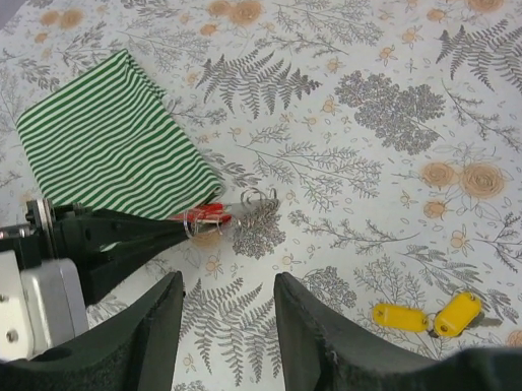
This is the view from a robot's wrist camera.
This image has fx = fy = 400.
To move the green-and-white striped cloth near (106,145) farther from the middle of the picture, which way would it have to go, left or right?

Left.

Which way does the green-and-white striped cloth near (106,145) travel if it's shoved outward, away from the photo's middle, right or left?

Left.

Would the keys near (400,316) be in the half of this photo touching the neighbouring image if the neighbour went on the left?

No.

Someone directly behind the camera, looking where it looks, wants to face the keys near (400,316). Should they turn left or right?

Right.

